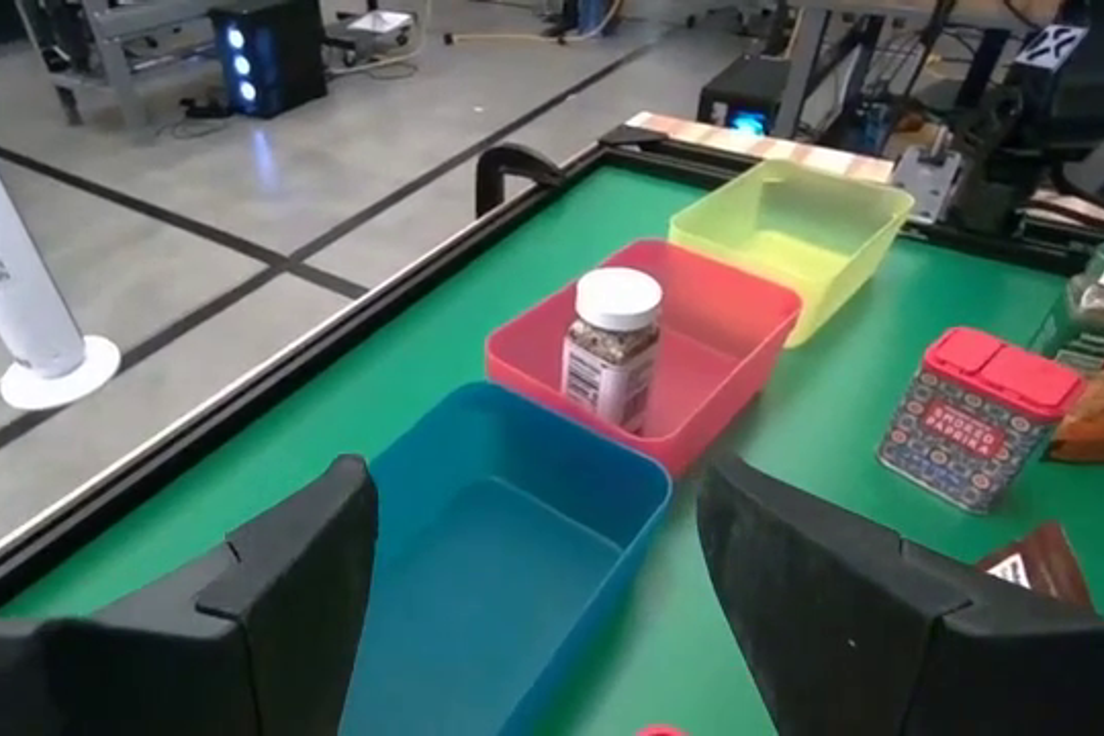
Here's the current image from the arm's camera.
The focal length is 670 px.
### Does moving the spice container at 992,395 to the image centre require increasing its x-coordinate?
no

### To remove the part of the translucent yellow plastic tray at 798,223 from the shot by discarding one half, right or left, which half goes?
right

